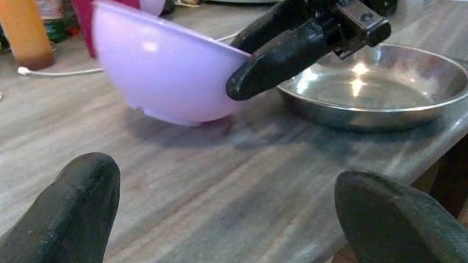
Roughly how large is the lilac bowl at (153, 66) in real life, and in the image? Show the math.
Physical size ≈ 9.3 cm
Edge pixels: (94, 45), (225, 92)
Size in the image = sqrt((225 - 94)^2 + (92 - 45)^2) = 139 px
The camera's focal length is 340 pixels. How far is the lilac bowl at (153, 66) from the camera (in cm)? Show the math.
Depth = focal length * physical size / size in the image = 340 * 9.3 / 139 = 22.7 cm
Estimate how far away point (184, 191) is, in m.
0.221
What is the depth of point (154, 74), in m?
0.215
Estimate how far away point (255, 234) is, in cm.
18.6
